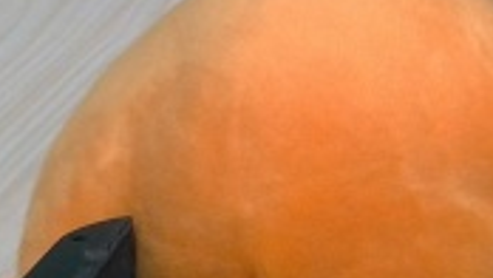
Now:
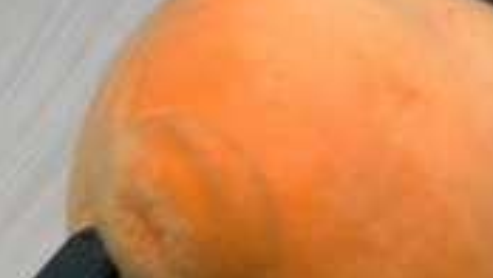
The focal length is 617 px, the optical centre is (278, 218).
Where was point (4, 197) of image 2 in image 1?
[71, 100]
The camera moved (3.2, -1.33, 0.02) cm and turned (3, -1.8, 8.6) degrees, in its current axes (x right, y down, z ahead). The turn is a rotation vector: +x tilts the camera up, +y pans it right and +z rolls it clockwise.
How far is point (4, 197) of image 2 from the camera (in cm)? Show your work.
Match in image 1: (71, 100)
Lens distortion: small
Corrected for the turn = (71, 100) rotated by (-3, 1.8, -8.6) degrees = (81, 164)
Disparity in x = 81 - 4 = 77 px
Pixels from centre = 81 - 278 = -197 px
Depth = (focal length × move right - pixels from centre × move ahead) / disparity = (617 × 3.2 - (-197) × 0.02) / 77 = (1974.4 - (-3.94)) / 77 = 1978.34 / 77 = 25.7 cm
